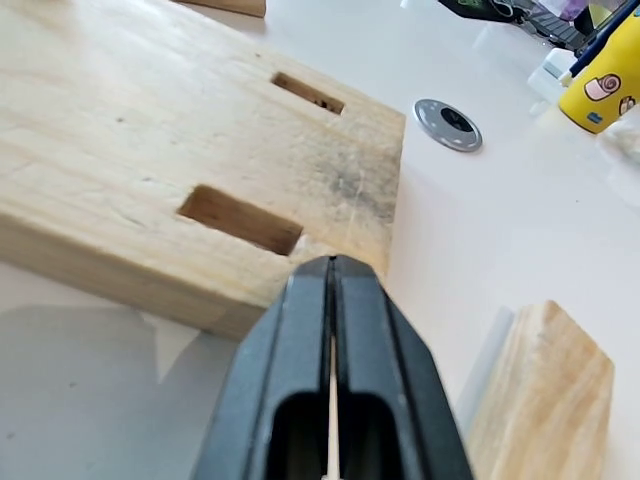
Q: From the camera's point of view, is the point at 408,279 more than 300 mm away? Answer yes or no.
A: No
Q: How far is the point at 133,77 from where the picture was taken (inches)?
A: 4.2 in
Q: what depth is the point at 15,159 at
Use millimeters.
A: 77 mm
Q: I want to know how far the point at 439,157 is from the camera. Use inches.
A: 7.7 in
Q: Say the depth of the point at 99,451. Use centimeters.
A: 6.8 cm
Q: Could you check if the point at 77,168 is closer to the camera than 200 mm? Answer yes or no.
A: Yes
